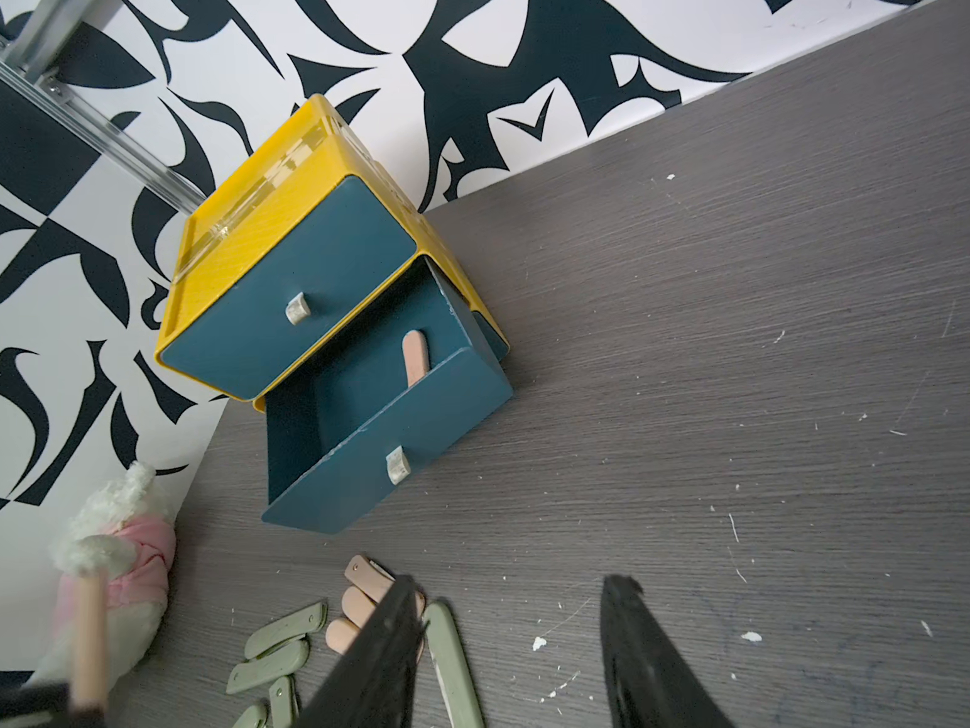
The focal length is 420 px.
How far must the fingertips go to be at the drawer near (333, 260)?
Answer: The gap is 265 millimetres.
